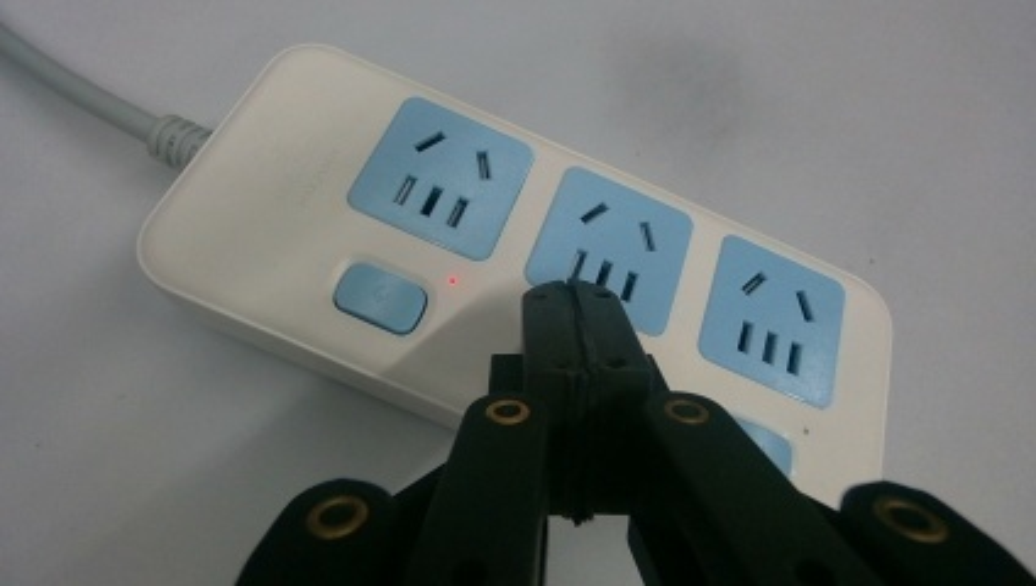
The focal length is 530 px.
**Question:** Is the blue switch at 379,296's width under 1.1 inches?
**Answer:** yep

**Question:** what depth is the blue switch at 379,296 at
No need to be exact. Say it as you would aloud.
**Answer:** four inches

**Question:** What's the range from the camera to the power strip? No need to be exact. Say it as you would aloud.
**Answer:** five inches

